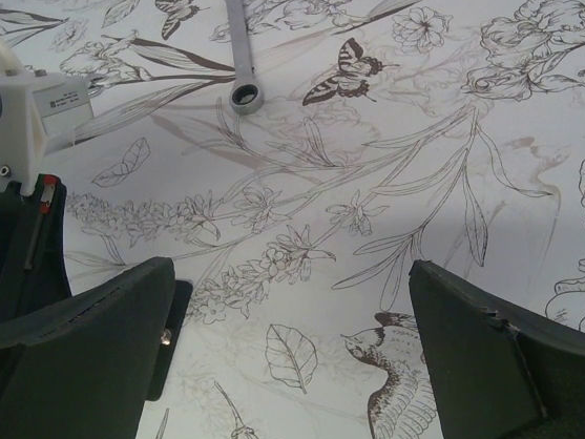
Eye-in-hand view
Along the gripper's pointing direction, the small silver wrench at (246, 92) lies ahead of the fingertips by 26.7 centimetres.
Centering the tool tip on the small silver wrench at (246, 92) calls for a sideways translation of 4.4 centimetres left.
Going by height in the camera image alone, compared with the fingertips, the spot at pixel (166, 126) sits higher.
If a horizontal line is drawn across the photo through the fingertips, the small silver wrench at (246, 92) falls above it.
